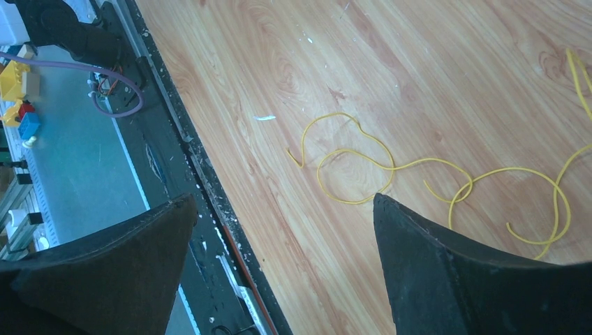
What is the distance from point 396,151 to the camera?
0.973 ft

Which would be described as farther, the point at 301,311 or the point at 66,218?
the point at 66,218

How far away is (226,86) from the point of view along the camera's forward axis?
0.410 meters

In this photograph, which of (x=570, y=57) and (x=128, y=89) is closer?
(x=570, y=57)

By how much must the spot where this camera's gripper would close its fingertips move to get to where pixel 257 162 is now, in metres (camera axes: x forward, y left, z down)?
(0.237, 0.040, -0.022)

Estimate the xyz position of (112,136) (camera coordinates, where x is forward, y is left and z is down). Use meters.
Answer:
(0.553, 0.336, -0.054)

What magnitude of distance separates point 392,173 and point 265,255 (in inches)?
7.53

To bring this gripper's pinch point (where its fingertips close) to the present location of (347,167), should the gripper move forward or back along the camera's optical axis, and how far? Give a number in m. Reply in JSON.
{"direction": "forward", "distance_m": 0.174}

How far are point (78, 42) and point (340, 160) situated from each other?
434 mm

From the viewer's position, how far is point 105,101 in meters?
0.559

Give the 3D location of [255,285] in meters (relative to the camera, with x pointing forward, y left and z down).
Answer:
(0.398, 0.049, 0.160)

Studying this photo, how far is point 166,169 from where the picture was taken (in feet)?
1.559

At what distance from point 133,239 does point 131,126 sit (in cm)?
49.1

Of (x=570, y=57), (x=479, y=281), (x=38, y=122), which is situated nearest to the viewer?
(x=479, y=281)

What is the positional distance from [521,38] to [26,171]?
1.015m

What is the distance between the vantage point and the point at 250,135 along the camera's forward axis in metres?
0.390

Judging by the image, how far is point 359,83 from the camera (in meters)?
0.314

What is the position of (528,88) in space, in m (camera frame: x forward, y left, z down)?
(0.241, -0.192, -0.063)

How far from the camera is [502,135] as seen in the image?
25.1cm

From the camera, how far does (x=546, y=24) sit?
235 mm

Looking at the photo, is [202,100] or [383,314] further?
[202,100]

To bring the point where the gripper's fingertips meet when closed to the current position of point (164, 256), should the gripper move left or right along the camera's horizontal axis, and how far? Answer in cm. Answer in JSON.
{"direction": "left", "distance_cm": 4.3}

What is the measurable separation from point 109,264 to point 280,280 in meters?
0.315

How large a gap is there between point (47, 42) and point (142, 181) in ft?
0.784

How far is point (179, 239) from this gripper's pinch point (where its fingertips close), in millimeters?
50

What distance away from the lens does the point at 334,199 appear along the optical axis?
0.332m

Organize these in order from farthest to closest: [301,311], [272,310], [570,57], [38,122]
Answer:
[38,122], [272,310], [301,311], [570,57]
